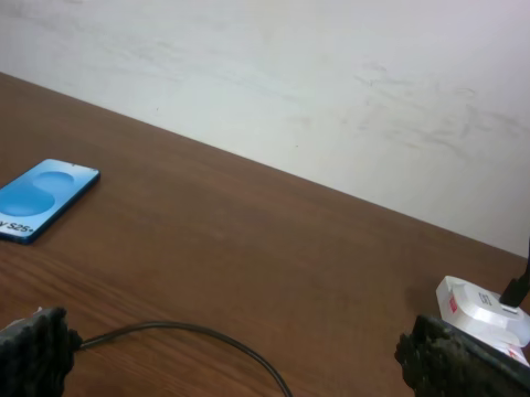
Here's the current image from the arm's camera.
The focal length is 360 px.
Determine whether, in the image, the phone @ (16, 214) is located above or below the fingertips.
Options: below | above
above
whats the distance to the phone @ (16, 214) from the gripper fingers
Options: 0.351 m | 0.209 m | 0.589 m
0.351 m
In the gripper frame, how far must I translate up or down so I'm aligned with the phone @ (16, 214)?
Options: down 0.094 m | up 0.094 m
down 0.094 m
